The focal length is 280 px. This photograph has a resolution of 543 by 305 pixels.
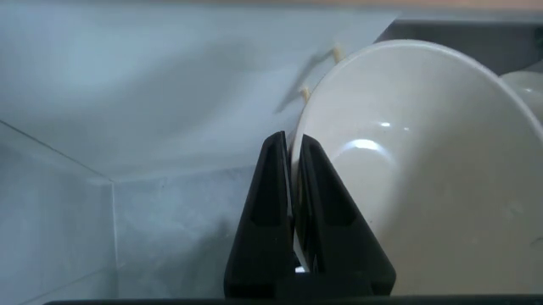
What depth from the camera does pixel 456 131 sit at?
0.538 feet

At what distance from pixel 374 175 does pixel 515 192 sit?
0.232 feet

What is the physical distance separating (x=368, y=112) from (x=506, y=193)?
85 mm

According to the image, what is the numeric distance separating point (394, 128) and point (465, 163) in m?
0.045

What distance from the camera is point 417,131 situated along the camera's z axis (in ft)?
0.558

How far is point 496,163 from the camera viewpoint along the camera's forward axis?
155 mm

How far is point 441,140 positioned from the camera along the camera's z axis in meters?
0.169

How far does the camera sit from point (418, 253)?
161mm

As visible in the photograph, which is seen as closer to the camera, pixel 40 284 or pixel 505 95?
pixel 505 95

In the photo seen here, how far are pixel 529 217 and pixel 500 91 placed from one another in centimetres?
6.6

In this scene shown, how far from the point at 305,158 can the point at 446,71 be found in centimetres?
10.3

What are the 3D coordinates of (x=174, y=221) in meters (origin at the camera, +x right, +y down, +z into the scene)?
(-0.284, 0.192, 0.814)

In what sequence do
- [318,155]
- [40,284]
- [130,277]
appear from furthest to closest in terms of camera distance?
[130,277]
[40,284]
[318,155]

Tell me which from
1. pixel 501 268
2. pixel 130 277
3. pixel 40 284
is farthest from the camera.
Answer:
pixel 130 277

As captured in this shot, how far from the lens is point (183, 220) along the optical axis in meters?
0.820

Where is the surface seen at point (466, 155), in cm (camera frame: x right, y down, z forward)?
(11.5, 0.0, 16.4)

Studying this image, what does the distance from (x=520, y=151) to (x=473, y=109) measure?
0.103 feet

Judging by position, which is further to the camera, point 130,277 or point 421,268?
point 130,277

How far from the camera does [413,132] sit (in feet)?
0.560

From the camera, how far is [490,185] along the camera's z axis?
0.514ft

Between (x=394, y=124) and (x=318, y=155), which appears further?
(x=394, y=124)

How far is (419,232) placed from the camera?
0.545 ft

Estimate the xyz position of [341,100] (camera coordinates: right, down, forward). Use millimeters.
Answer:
(36, -29, 144)
